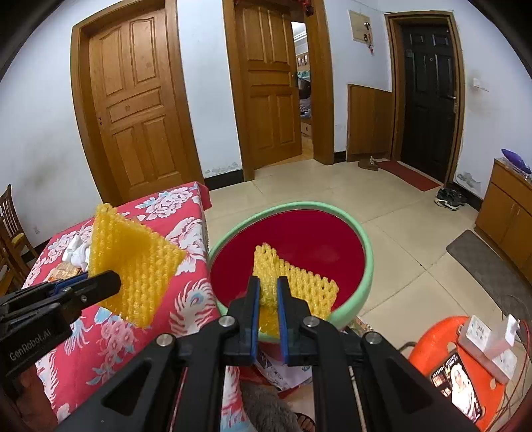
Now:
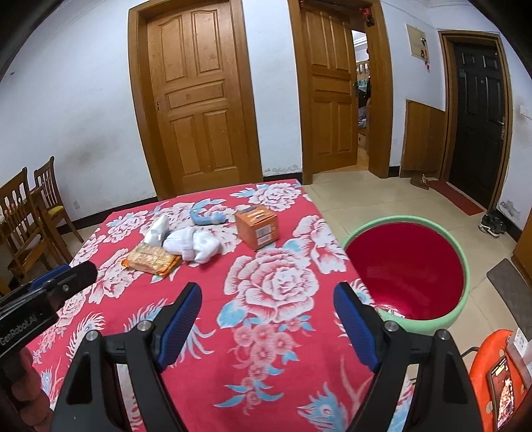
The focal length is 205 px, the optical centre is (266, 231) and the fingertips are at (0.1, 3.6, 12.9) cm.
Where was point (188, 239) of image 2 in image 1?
[82, 253]
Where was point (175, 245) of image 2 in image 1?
[76, 260]
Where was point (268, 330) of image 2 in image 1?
[120, 326]
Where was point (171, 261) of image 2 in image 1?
[76, 273]
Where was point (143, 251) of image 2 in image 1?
[61, 267]
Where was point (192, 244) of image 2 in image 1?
[84, 257]
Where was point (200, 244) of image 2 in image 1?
[88, 258]
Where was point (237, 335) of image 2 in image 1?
[103, 330]
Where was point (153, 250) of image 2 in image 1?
[67, 265]
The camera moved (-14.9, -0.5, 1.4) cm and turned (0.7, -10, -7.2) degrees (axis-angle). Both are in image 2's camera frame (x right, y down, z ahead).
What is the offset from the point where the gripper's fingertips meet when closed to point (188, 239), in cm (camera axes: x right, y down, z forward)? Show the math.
Match in image 1: (82, 253)
Lens distortion: too large to triangulate
Depth by eye ≈ 25.8 cm
Right of the camera ≈ -10.4 cm
Down from the camera ≈ 1.1 cm
From the fingertips = (right, down, depth) - fingertips = (-10.4, 1.1, 25.8) - (0.1, 3.6, 12.9) = (-10.5, -2.5, 12.9) cm
If I closed now, would that point be between the fingertips? no
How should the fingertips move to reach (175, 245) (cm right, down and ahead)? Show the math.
Match in image 1: (76, 260)
Lens distortion: too large to triangulate
Depth by eye ≈ 26.5 cm
Right of the camera ≈ -12.7 cm
Down from the camera ≈ 2.0 cm
From the fingertips = (right, down, depth) - fingertips = (-12.7, 2.0, 26.5) - (0.1, 3.6, 12.9) = (-12.8, -1.6, 13.6) cm
If I closed now, would that point be between the fingertips? no
